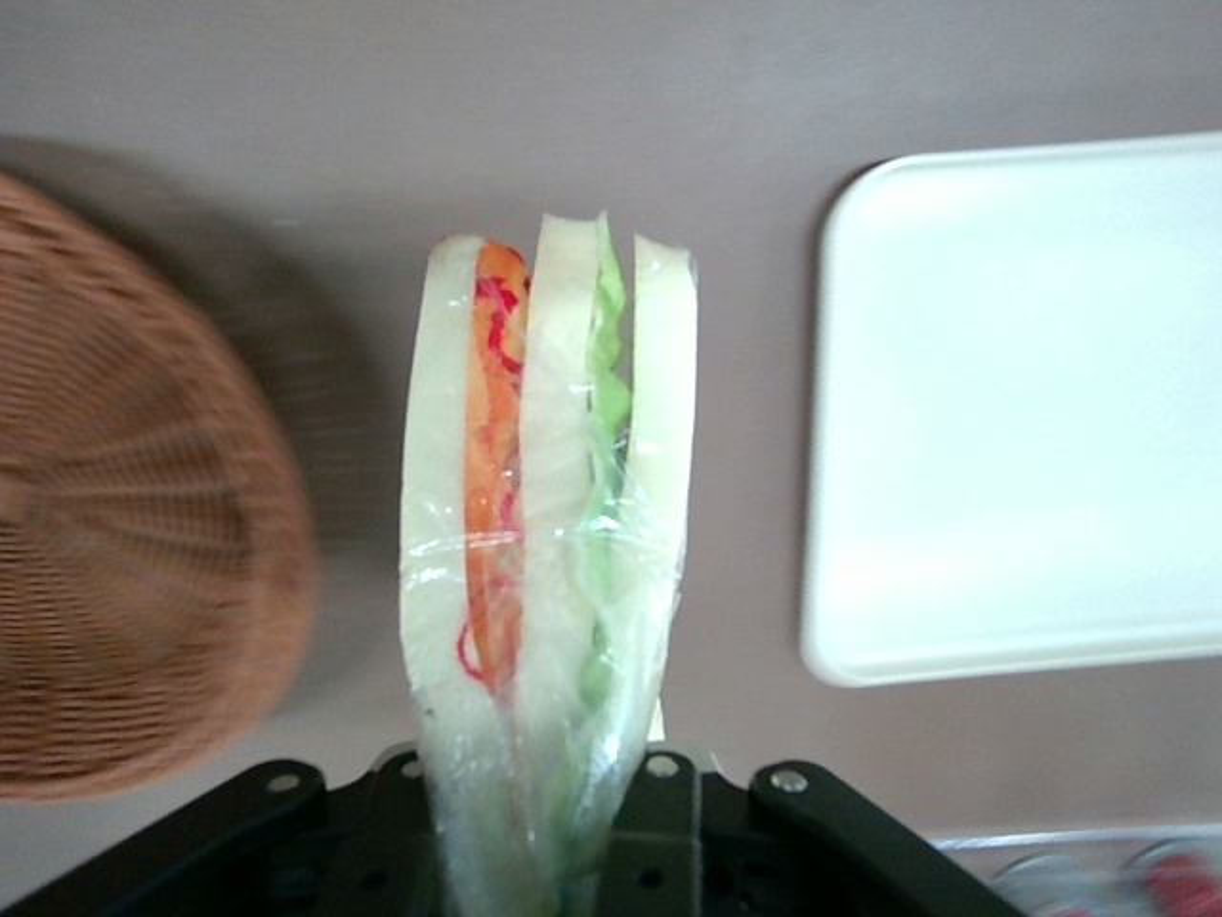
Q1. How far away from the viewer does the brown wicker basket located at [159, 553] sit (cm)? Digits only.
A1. 34.4

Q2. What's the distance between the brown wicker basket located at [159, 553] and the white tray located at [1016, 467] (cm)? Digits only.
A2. 41.1

